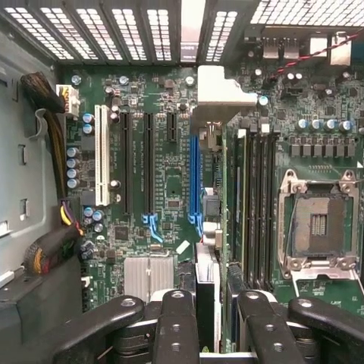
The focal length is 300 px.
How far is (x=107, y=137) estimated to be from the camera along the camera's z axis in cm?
26.1

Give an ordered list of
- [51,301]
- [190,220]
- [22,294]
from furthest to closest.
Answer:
[190,220]
[51,301]
[22,294]

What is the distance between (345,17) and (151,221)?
0.219 m

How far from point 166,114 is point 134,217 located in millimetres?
97

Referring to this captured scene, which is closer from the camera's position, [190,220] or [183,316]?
[183,316]

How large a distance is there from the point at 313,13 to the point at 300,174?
5.11 inches

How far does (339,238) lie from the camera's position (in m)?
0.273

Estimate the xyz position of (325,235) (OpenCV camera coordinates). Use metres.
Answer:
(0.134, 0.050, 0.272)

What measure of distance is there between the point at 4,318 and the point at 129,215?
0.432ft

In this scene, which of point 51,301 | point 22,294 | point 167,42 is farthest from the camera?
point 167,42

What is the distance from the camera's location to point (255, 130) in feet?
0.825

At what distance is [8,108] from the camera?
0.194 metres

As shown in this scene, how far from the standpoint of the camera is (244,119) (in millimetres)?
265

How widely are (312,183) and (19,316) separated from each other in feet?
0.793

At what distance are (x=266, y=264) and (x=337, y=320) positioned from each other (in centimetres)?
18.9

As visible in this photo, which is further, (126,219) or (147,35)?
(126,219)

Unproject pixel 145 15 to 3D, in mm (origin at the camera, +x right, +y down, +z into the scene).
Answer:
(-22, -99, 177)

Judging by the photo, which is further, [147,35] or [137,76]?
[137,76]

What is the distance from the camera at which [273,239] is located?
273mm

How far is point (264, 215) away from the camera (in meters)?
0.271

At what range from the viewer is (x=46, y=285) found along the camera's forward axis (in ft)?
0.633

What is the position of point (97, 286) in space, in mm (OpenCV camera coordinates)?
(-78, 96, 275)

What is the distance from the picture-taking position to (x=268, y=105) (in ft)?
0.879
